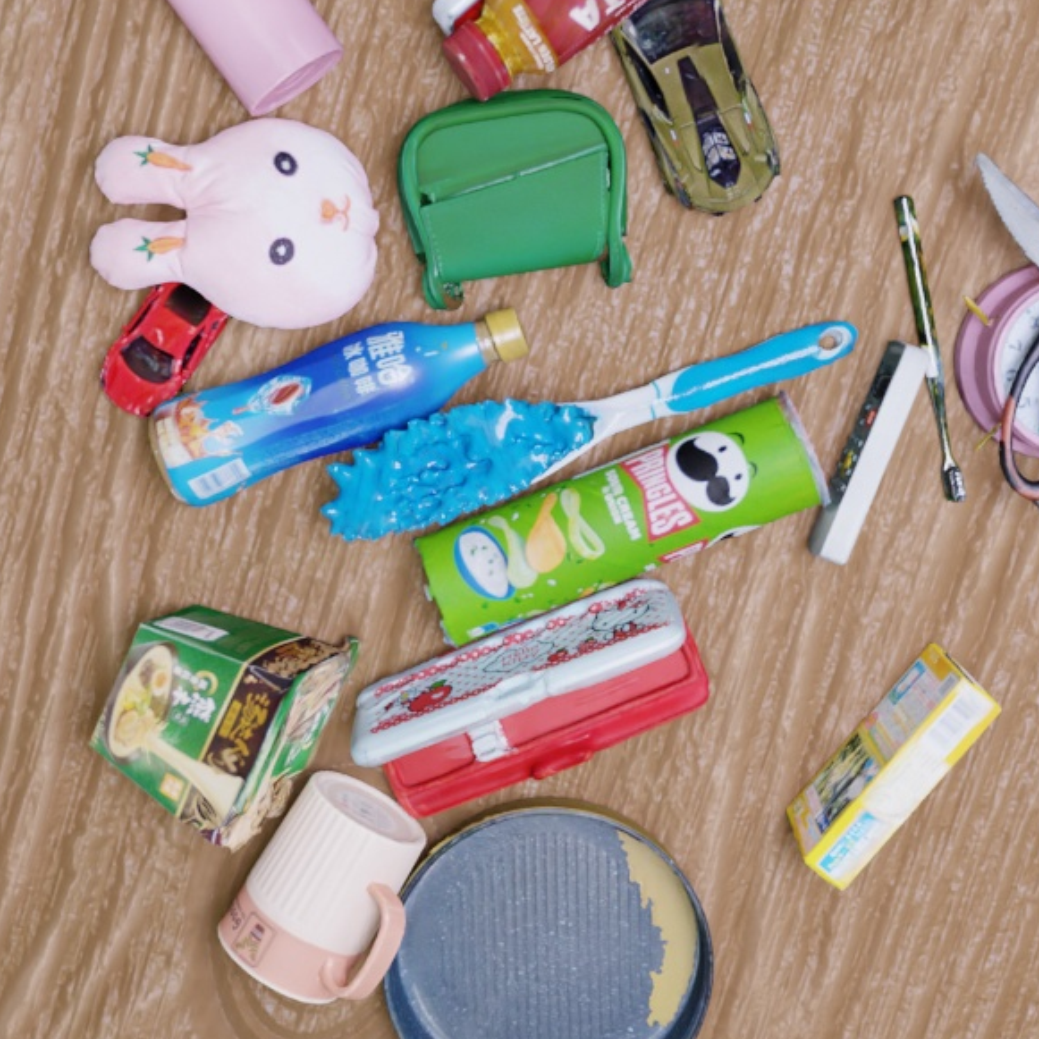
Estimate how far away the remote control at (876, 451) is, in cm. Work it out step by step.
Opposite edges: (914, 345), (822, 558)
Actual size parallel to the image plane ≈ 13.6 cm
Size in pixels = √((914 − 822)² + (558 − 345)²) = 232 px
Focal length ≈ 1640 px
Distance from the camera = focal length × actual size / size in pixels = 1640 × 13.6 / 232 = 96.1 cm
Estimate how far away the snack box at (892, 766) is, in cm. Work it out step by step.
Opposite edges: (969, 674), (803, 860)
Actual size parallel to the image plane ≈ 14.6 cm
Size in pixels = √((969 − 803)² + (860 − 674)²) = 249 px
Distance from the camera = focal length × actual size / size in pixels = 1640 × 14.6 / 249 = 96.2 cm
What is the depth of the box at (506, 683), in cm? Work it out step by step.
Opposite edges: (355, 762), (687, 627)
Actual size parallel to the image plane ≈ 20.7 cm
Size in pixels = √((687 − 355)² + (762 − 627)²) = 358 px
Distance from the camera = focal length × actual size / size in pixels = 1640 × 20.7 / 358 = 94.8 cm
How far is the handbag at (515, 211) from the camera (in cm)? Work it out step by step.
Opposite edges: (399, 195), (626, 195)
Actual size parallel to the image plane ≈ 13.0 cm
Size in pixels = 626 − 399 = 227 px
Distance from the camera = focal length × actual size / size in pixels = 1640 × 13.0 / 227 = 93.9 cm
